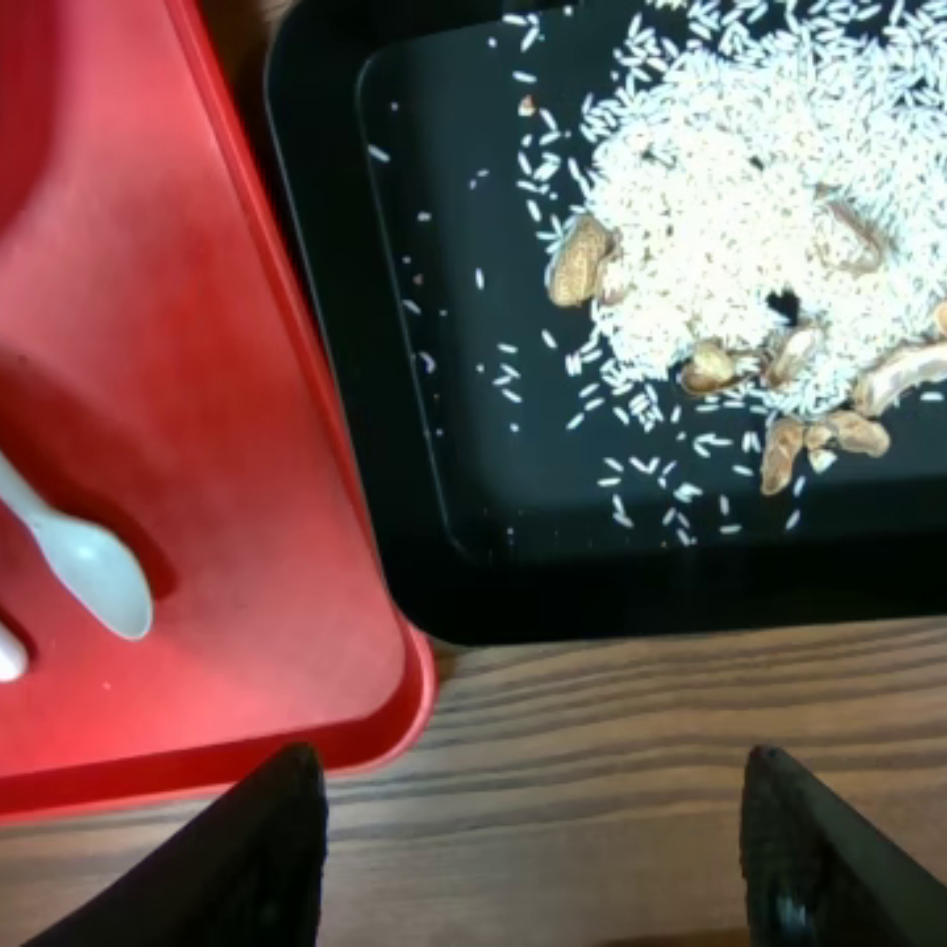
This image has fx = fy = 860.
In this image, the spoon at 93,561 sits on the gripper's left.
Along the gripper's pointing direction, the black tray at 927,537 lies ahead of the fingertips by 16.2 centimetres.
The estimated depth of the spoon at 93,561 from the camera is 31.1 centimetres.
